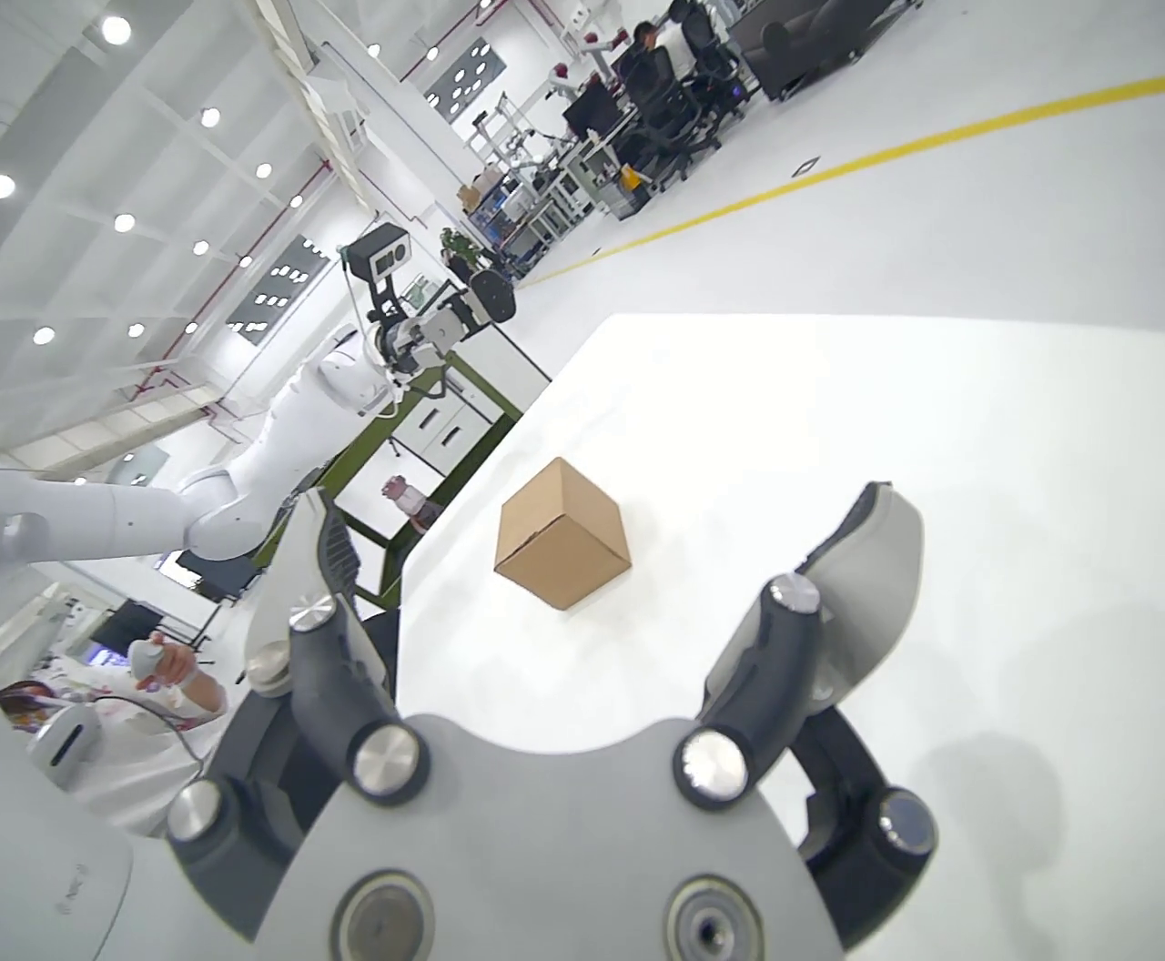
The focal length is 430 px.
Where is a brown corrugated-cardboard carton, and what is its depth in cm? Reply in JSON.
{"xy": [560, 539], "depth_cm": 34.0}
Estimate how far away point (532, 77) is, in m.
5.35
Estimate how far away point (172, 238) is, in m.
4.60
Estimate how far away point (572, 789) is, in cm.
5.5
